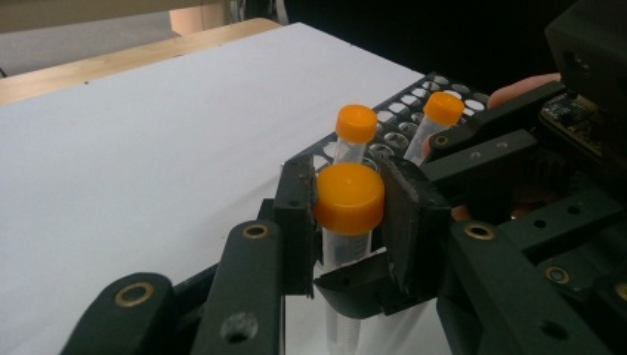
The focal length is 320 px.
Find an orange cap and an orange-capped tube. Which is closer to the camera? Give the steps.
Orange cap: at (349, 184), depth: about 9.2 cm
Orange-capped tube: at (355, 124), depth: about 16.3 cm
Compare the depths: 9.2 < 16.3
Closer: orange cap
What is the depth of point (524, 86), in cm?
13.6
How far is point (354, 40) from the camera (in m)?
1.258
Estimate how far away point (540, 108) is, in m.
0.126
